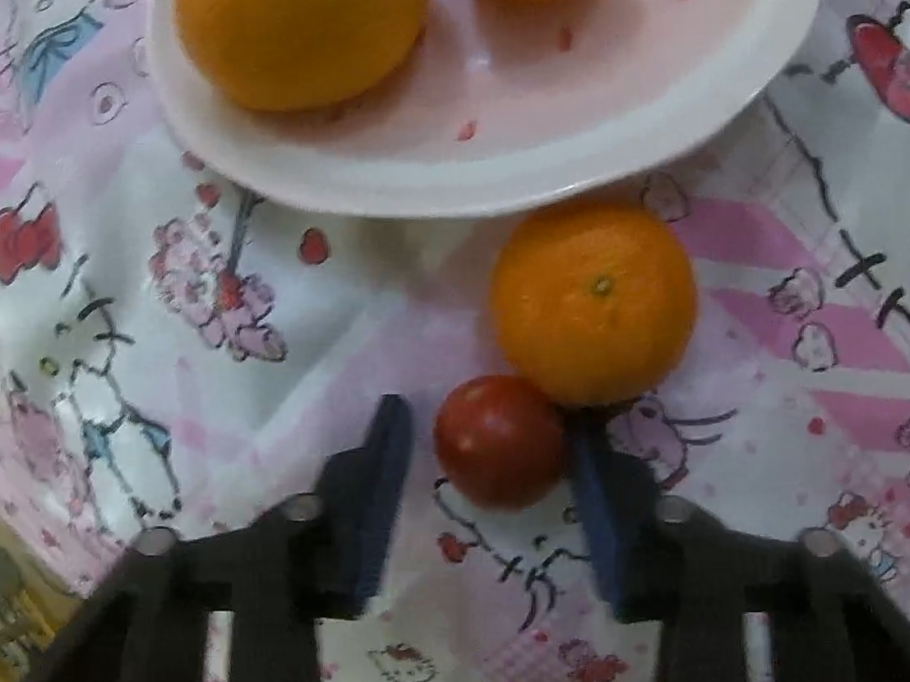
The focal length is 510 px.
Query: What's the actual width across the red tomato at (498, 434)? I need it in mm. A rough figure will do. Spell it out.
Result: twenty-seven millimetres
Query: Which is farther away in this picture, the plate at (516, 108) or the mandarin at (594, 293)?
Result: the plate
Query: depth of the red tomato at (498, 434)
I need it in mm. A rough figure will do. Spell it out.
Result: ninety-eight millimetres
